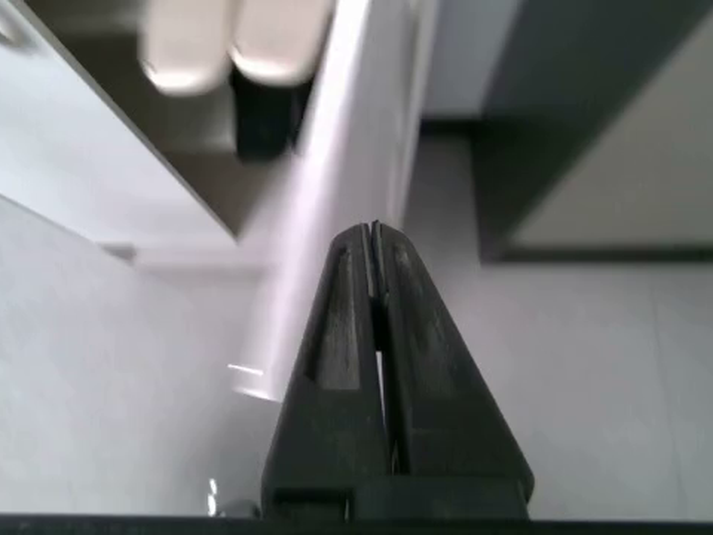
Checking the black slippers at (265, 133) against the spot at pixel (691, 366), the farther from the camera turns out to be the spot at pixel (691, 366).
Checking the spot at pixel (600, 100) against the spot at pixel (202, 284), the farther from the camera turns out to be the spot at pixel (202, 284).
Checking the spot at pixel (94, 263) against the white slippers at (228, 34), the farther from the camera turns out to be the spot at pixel (94, 263).
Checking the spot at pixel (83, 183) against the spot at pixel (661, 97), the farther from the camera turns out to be the spot at pixel (83, 183).
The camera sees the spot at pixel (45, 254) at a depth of 1057 mm.
